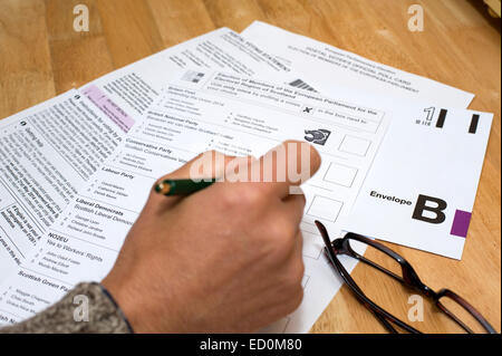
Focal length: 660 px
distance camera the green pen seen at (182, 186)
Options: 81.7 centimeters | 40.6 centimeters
40.6 centimeters
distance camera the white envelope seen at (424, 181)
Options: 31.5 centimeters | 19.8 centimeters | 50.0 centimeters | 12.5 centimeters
50.0 centimeters
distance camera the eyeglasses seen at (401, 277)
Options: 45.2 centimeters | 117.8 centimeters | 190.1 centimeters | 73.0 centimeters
45.2 centimeters
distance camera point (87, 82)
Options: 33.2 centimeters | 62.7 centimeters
62.7 centimeters
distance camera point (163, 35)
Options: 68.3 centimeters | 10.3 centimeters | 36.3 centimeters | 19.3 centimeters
68.3 centimeters
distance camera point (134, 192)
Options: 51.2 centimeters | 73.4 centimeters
51.2 centimeters
